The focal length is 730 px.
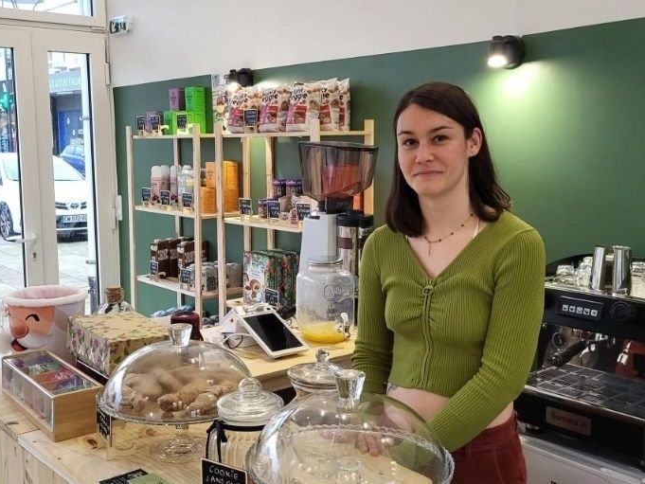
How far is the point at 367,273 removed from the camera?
71.9 inches

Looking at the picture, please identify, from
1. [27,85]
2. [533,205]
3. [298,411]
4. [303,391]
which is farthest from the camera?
[27,85]

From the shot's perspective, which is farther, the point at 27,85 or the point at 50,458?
the point at 27,85

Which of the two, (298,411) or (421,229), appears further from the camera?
(421,229)

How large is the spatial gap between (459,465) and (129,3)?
4.10 meters

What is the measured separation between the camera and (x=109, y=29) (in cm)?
497

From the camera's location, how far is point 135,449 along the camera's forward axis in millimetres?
1745

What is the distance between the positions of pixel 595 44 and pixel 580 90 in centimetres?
15

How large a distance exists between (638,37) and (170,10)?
303 cm

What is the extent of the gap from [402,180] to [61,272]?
12.4ft

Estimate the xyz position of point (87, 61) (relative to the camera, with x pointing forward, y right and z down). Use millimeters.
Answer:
(4961, -1577, -1217)

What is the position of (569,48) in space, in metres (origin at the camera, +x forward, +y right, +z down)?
(2.45, 0.84, -0.66)

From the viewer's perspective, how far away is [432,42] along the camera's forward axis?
2.96m

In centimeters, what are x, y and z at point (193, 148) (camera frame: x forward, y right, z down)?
(404, -71, -52)

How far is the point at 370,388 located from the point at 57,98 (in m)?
3.76

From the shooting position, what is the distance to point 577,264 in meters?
2.34

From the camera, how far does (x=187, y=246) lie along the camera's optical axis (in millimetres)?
4318

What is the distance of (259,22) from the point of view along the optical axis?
3837 mm

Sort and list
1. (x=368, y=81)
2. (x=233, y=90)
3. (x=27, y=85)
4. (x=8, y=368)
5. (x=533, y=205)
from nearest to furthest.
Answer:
(x=8, y=368) < (x=533, y=205) < (x=368, y=81) < (x=233, y=90) < (x=27, y=85)

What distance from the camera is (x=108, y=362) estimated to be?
1.87 meters

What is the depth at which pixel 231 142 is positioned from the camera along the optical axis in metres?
4.10

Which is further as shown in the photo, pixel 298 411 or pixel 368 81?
pixel 368 81

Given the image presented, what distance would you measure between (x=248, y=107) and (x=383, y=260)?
2.03 m
